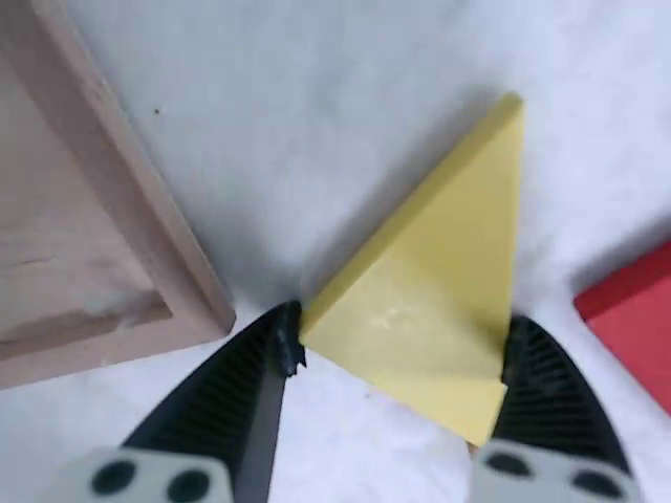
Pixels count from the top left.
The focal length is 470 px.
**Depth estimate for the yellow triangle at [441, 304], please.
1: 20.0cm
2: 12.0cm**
2

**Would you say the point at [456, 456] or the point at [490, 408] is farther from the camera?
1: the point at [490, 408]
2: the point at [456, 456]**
2

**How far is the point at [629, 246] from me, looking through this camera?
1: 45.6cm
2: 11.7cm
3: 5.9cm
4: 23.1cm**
2

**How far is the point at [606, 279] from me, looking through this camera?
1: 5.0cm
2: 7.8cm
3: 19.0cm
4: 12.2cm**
4

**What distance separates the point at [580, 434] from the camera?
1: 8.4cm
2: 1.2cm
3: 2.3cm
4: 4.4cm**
1

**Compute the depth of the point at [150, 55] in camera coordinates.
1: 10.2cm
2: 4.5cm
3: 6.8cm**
1

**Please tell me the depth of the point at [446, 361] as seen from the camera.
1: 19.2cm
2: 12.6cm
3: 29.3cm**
2

